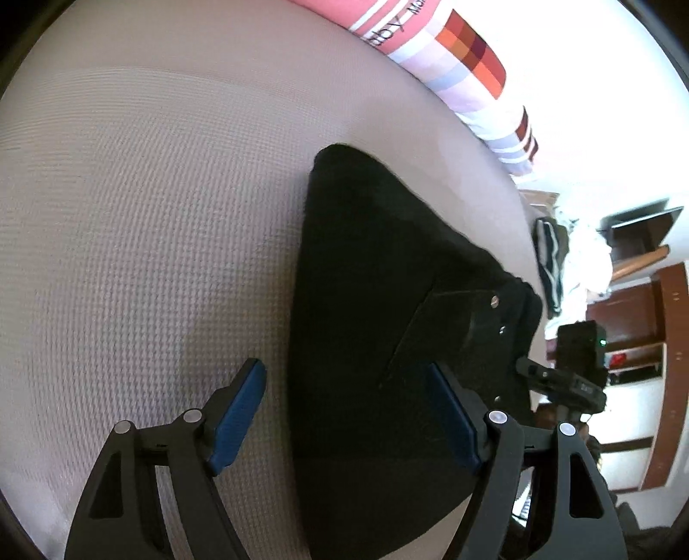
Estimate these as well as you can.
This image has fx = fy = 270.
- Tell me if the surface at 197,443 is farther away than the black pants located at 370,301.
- Nope
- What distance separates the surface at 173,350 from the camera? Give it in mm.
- About 100 mm
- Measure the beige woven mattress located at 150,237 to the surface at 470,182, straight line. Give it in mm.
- About 401 mm
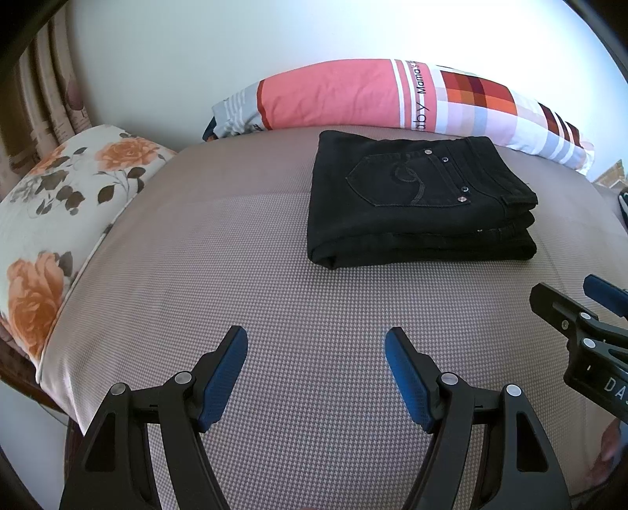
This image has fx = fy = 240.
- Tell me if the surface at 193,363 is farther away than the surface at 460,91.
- Nope
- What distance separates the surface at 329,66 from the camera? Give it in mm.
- About 377 mm
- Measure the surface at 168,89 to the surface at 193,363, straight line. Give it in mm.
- About 732 mm
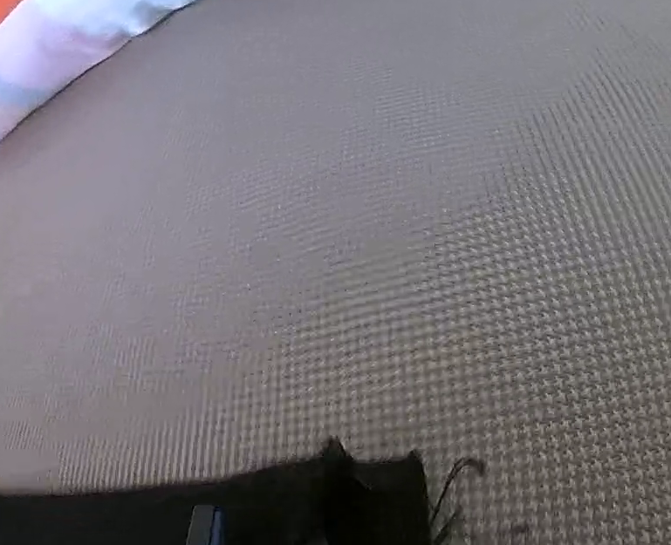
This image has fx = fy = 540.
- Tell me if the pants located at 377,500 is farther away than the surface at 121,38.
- Nope
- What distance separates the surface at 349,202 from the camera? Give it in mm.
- About 185 mm
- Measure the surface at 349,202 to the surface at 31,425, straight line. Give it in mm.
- About 166 mm
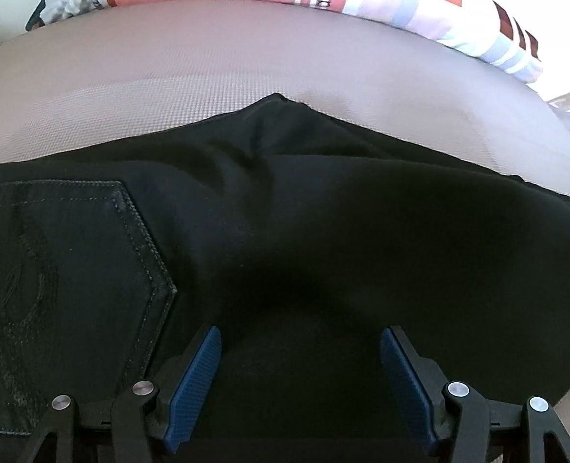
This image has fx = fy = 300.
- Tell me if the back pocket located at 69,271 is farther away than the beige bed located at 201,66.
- Nope
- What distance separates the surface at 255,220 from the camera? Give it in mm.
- About 144 mm
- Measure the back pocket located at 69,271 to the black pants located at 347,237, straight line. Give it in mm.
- About 139 mm
